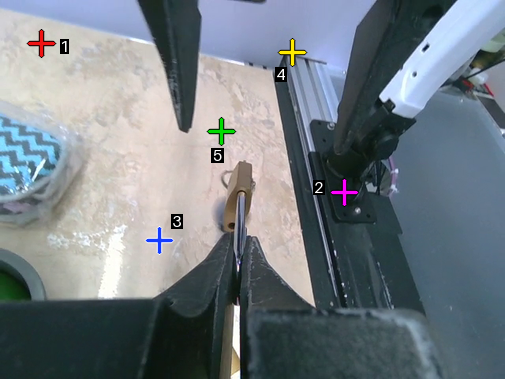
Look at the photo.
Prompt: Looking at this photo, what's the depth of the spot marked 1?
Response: about 457 mm

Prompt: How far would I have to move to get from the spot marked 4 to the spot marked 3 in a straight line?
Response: about 489 mm

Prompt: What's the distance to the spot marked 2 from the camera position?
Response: about 458 mm

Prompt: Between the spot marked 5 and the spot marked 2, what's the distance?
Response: about 206 mm

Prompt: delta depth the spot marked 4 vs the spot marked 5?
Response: about 169 mm

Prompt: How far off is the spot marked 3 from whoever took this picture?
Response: about 346 mm

